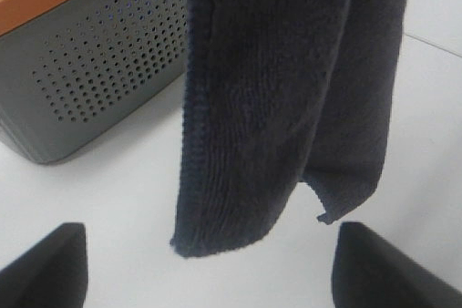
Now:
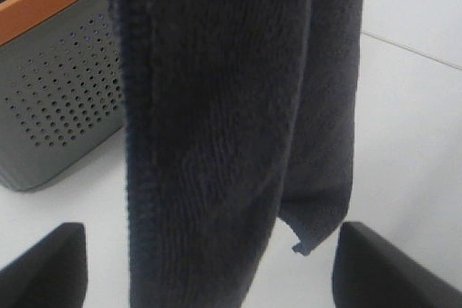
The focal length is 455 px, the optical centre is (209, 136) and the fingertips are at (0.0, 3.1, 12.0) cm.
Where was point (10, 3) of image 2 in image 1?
out of view
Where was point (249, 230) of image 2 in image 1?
[281, 166]
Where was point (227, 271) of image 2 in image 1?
[260, 195]
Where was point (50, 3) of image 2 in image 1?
out of view
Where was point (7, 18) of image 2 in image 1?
out of view
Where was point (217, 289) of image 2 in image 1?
[250, 208]
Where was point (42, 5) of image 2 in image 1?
out of view
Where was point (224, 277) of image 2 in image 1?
[257, 200]
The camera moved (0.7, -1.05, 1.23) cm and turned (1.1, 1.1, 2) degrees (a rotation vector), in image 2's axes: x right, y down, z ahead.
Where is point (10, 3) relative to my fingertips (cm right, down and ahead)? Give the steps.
Match in image 1: out of view, so can't triangulate
Depth by eye ≈ 31.3 cm
Right of the camera = (x − centre x) × depth / focal length = (10 − 209) × 31.3 / 455 = -13.7 cm
Down from the camera = (y − centre y) × depth / focal length = (3 − 136) × 31.3 / 455 = -9.1 cm
From the fingertips = (right, down, depth) − fingertips = (-13.7, -9.1, 31.3) − (0.0, 3.1, 12.0) = (-13.7, -12.2, 19.3) cm
Would the fingertips close on that exact spot? no
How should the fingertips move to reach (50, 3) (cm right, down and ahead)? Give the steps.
Match in image 1: out of view, so can't triangulate
Depth by eye ≈ 32.8 cm
Right of the camera = (x − centre x) × depth / focal length = (50 − 209) × 32.8 / 455 = -11.5 cm
Down from the camera = (y − centre y) × depth / focal length = (3 − 136) × 32.8 / 455 = -9.6 cm
From the fingertips = (right, down, depth) − fingertips = (-11.5, -9.6, 32.8) − (0.0, 3.1, 12.0) = (-11.5, -12.7, 20.8) cm
Would the fingertips close on that exact spot? no
